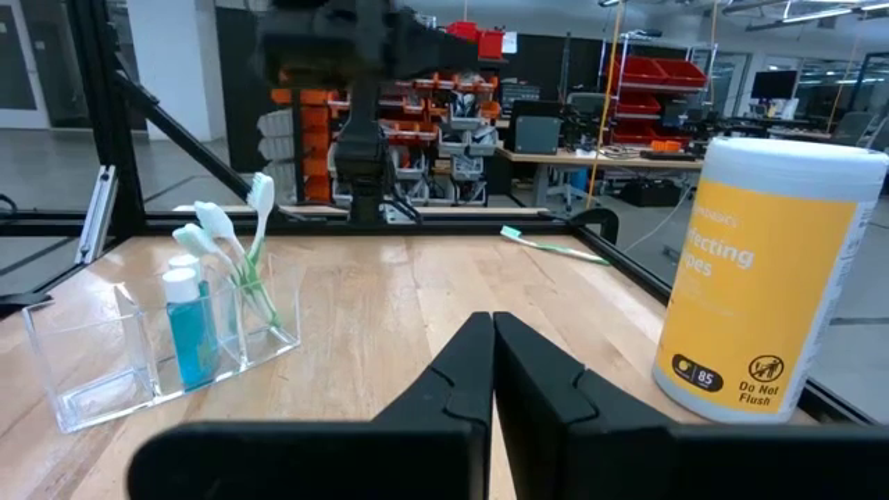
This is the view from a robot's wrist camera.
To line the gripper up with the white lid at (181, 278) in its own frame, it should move 21 cm to the left and 8 cm down.
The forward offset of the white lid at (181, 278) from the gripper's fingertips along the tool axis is 21 cm.
